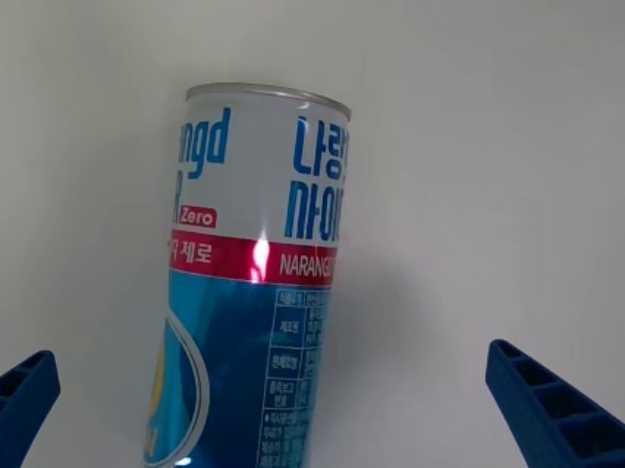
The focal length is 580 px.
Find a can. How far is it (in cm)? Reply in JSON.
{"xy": [257, 211], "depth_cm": 15.6}
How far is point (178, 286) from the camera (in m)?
0.161
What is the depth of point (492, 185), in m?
0.199
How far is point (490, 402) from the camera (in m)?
0.199
